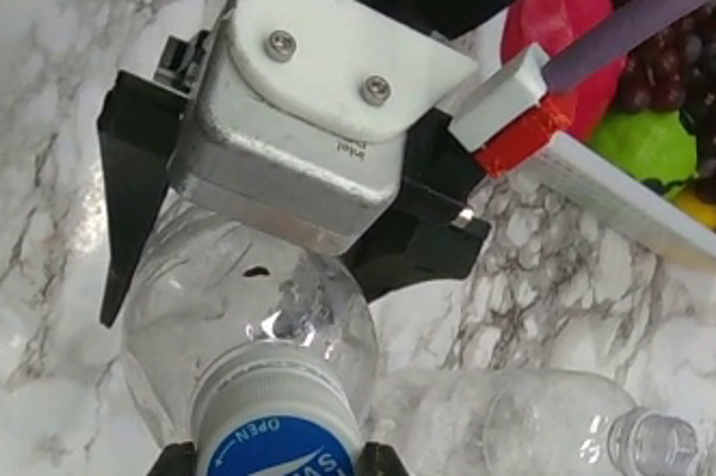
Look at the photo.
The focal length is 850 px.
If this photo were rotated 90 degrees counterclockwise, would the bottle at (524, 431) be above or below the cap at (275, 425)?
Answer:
above
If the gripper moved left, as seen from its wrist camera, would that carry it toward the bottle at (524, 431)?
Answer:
no
